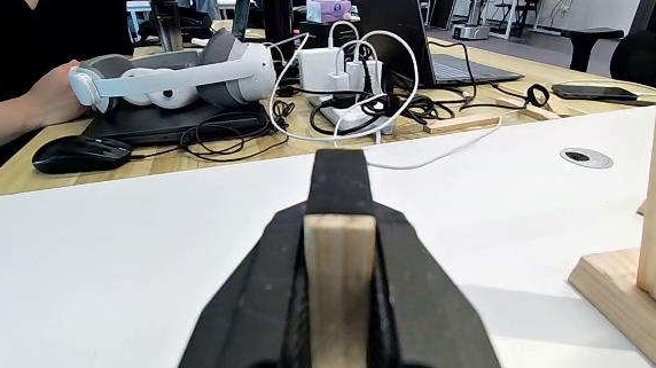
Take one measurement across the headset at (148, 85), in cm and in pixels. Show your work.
Physical size: about 29.0 cm
Edges: (78, 100), (271, 59)
Apparent size = sqrt((271 - 78)^2 + (100 - 59)^2) = 197 px
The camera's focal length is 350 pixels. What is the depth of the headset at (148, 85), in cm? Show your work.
Depth = focal length * physical size / apparent size = 350 * 29.0 / 197 = 51.5 cm
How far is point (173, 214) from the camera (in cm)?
35.7
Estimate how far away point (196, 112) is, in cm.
55.6
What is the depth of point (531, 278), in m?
0.278
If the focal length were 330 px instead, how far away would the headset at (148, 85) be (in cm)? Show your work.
Depth = focal length * physical size / apparent size = 330 * 29.0 / 197 = 48.6 cm
